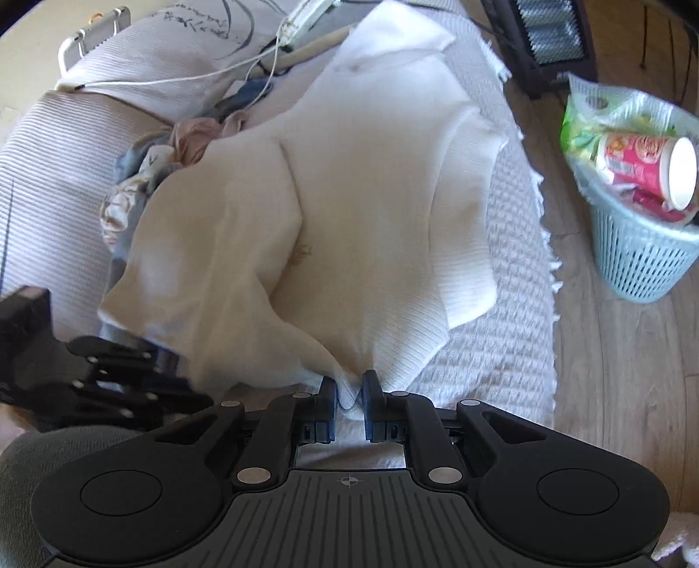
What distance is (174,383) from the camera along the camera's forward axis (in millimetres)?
230

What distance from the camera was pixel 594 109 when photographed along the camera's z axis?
0.855 feet

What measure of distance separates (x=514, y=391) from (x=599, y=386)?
1.187 feet

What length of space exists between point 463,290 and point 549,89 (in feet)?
2.863

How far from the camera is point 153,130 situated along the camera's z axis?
54.5 cm

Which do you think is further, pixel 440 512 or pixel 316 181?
pixel 316 181

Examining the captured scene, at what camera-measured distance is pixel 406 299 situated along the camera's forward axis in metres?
0.180

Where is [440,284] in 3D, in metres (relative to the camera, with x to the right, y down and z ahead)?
(0.049, -0.010, 0.178)

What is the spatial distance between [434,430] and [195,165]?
1.559 ft

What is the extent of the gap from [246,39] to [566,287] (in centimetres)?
113.0

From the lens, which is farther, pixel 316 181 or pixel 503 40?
pixel 503 40

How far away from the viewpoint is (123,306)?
1.056 feet

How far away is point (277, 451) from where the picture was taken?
62 mm

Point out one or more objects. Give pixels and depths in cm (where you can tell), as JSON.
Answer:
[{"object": "pink paper cup", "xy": [645, 168]}, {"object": "white cable", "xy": [175, 80]}, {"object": "striped pillow", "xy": [145, 60], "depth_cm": 55.9}, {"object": "white ribbed shirt", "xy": [371, 210], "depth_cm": 21.9}, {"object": "pale waffle-knit blanket", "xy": [501, 270], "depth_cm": 19.2}, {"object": "pale blue wastebasket", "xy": [641, 258]}]

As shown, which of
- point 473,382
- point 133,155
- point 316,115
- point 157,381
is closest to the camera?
point 473,382

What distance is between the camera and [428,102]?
231mm

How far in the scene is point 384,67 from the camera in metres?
0.251

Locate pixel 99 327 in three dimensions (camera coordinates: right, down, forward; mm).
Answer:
(-414, 40, 417)
